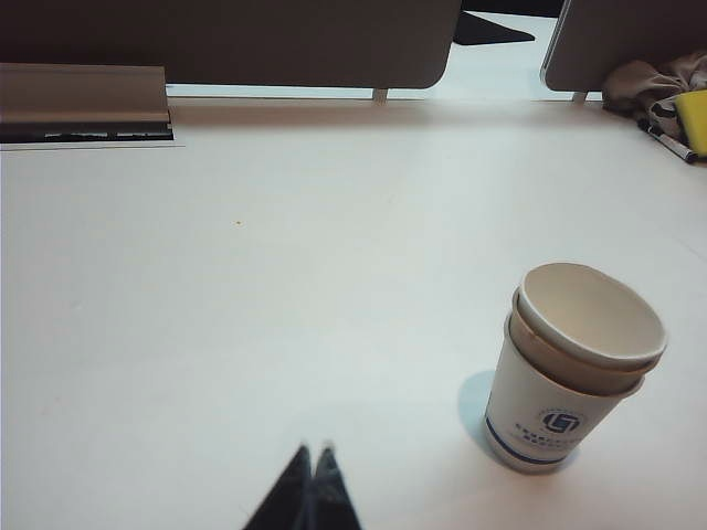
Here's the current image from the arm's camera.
The along-axis distance from the fingertips to the blue logo works out to 5.2 inches.
Measured against the claw, the blue logo lies right.
